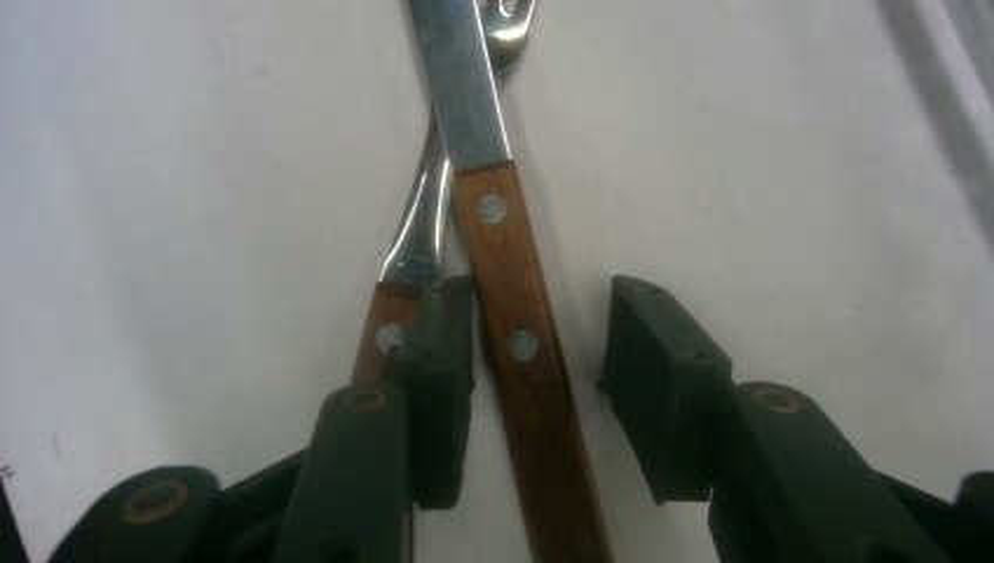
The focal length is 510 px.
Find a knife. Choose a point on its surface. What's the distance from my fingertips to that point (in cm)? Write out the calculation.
Where the fingertips would meet: pixel (536, 320), depth ~ 11.2 cm
Knife: pixel (556, 491), depth ~ 8.8 cm
Ahead = object depth - fingertip depth = 8.8 - 11.2 = -2.4 cm
Right of the fingertips ~ 0.2 cm
Down from the fingertips ~ 2.8 cm
Total distance = sqrt(ahead**2 + right**2 + down**2) = sqrt((-2.4)**2 + 0.2**2 + 2.8**2) = 3.7 cm
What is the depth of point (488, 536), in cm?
10.9
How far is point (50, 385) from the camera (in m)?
0.114
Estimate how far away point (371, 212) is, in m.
0.113
